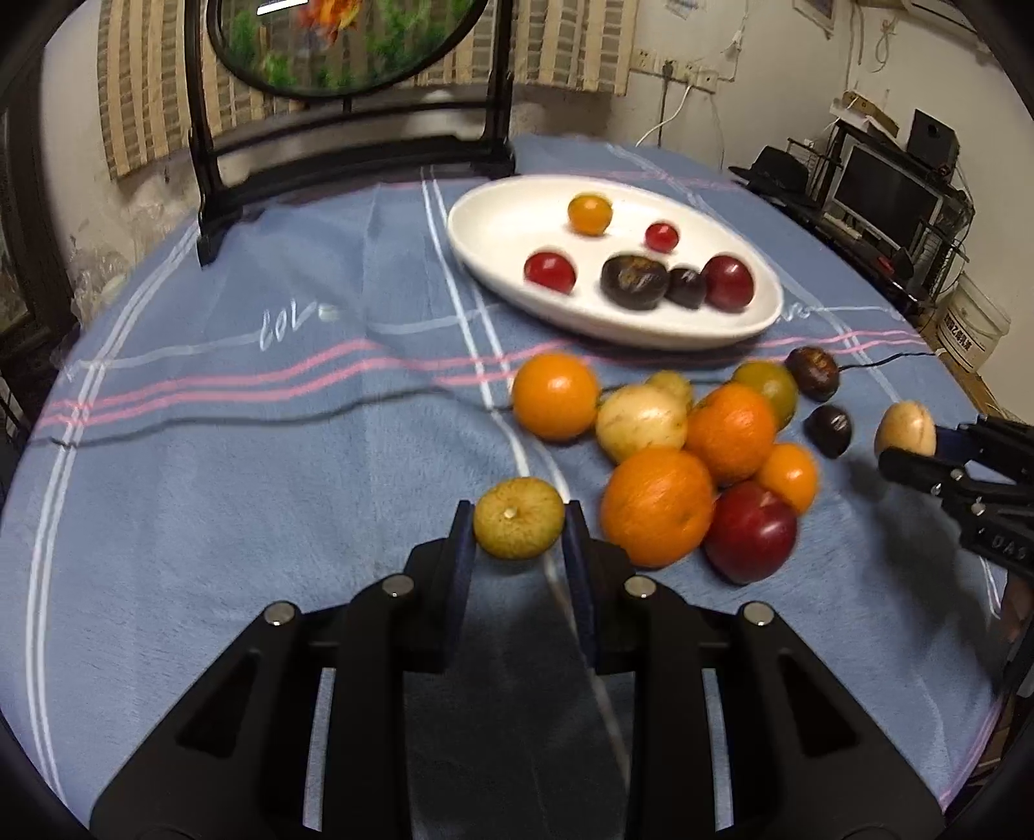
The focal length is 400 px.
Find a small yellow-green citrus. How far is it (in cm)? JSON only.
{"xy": [518, 517], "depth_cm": 10.5}
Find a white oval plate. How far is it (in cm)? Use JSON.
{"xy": [492, 225], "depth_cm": 29.1}
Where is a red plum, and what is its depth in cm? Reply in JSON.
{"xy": [751, 532], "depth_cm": 11.9}
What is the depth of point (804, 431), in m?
0.19
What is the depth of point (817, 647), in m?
0.11
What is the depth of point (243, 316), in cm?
22.3
